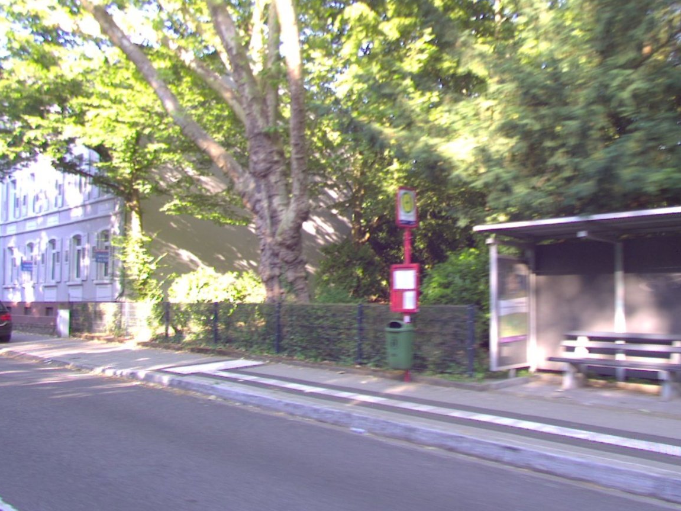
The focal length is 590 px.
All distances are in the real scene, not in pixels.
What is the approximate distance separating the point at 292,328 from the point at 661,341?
278 inches

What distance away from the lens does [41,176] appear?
29.6 m

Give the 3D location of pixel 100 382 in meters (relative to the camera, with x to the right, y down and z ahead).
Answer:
(-4.26, 2.22, 11.05)

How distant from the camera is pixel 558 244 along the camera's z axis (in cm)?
920

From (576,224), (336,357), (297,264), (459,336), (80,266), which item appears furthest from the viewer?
(80,266)

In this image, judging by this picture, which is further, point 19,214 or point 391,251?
point 19,214

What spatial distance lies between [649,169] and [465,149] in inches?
112

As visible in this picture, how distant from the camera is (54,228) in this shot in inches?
1108

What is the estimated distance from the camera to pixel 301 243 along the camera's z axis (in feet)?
45.2

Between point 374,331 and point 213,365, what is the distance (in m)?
3.57

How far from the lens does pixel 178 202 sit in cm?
2482

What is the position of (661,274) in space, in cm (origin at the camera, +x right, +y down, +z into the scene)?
(457, 26, 799)

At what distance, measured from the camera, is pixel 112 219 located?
24.0 meters

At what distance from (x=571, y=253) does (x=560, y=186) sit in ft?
3.91

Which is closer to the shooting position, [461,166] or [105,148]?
[461,166]

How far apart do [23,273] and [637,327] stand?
97.4ft

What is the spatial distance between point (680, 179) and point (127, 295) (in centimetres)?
1871

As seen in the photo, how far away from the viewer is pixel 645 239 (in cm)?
818

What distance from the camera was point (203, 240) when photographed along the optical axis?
25449 mm

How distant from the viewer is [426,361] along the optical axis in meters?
9.93

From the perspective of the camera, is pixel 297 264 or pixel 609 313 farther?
pixel 297 264

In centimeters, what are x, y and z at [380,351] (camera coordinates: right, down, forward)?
(74, 169, 1059)

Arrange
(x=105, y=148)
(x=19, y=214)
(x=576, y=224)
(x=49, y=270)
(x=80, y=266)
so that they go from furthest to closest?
(x=19, y=214), (x=49, y=270), (x=80, y=266), (x=105, y=148), (x=576, y=224)
